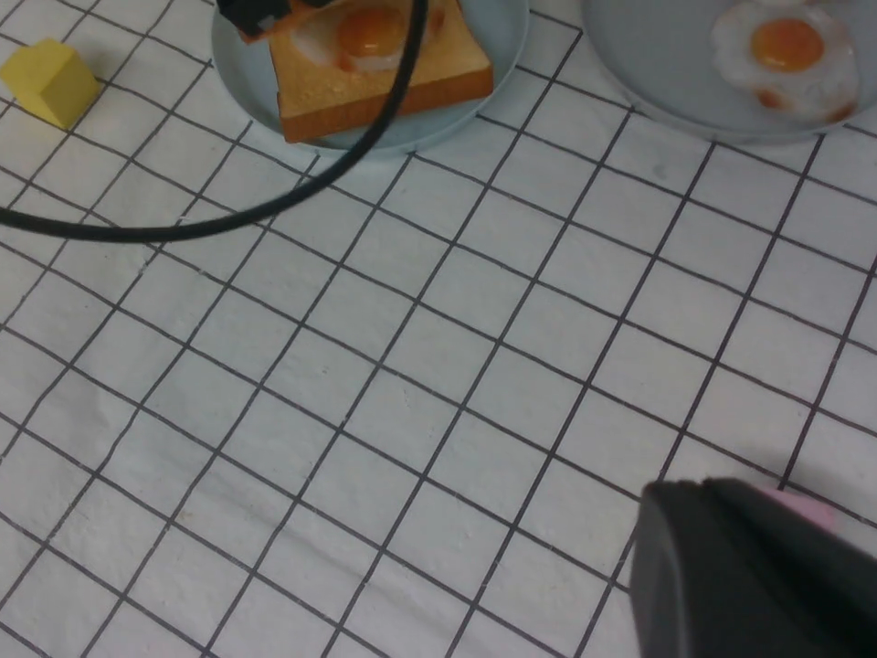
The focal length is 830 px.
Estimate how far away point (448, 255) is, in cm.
45.0
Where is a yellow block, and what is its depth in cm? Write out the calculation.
Location: (48, 79)
Edge pixels: (23, 108), (78, 54)
Size in pixels = sqrt((78 - 23)^2 + (108 - 54)^2) = 77 px
Physical size ≈ 4.8 cm
Depth = focal length * physical size / size in pixels = 830 * 4.8 / 77 = 51.7 cm
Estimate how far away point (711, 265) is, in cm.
43.0
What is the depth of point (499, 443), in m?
0.406
